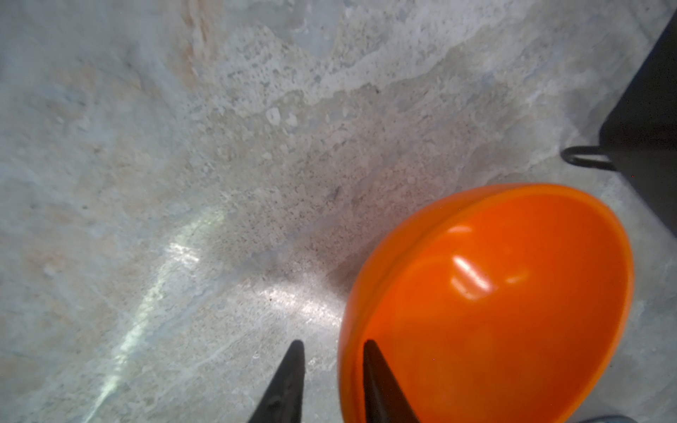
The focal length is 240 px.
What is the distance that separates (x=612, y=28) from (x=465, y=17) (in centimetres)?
8.4

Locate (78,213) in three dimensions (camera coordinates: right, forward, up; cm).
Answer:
(-10.0, 9.2, 0.2)

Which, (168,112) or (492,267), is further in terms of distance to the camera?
(492,267)

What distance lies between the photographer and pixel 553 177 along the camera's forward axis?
0.14 meters

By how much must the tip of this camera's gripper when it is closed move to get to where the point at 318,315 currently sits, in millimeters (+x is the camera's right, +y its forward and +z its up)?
(-7, 34, 2)

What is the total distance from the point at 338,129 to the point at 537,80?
10.5 centimetres

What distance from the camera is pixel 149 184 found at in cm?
9.5

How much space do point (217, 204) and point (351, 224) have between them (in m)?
0.06

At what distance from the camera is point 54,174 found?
88mm

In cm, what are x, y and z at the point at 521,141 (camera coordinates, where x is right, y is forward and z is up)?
(10.0, 12.6, 3.8)

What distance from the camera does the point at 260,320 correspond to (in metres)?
0.12

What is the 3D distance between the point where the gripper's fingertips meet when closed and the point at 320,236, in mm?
48

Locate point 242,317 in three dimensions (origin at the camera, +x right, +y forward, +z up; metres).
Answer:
(-0.045, 0.119, -0.046)

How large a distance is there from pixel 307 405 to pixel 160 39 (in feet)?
0.59

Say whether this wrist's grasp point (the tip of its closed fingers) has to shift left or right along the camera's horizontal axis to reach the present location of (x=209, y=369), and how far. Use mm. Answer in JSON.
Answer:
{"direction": "left", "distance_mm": 63}

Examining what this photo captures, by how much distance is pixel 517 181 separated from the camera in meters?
0.13

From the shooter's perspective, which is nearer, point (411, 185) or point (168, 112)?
point (168, 112)

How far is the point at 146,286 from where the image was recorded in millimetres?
105

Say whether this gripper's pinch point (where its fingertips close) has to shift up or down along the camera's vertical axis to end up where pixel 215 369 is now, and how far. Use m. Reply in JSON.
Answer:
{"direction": "down", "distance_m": 0.023}

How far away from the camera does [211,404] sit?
0.13 m

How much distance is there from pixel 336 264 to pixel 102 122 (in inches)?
4.26

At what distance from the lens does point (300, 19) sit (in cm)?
9.1

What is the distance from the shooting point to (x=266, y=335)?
12.4 cm
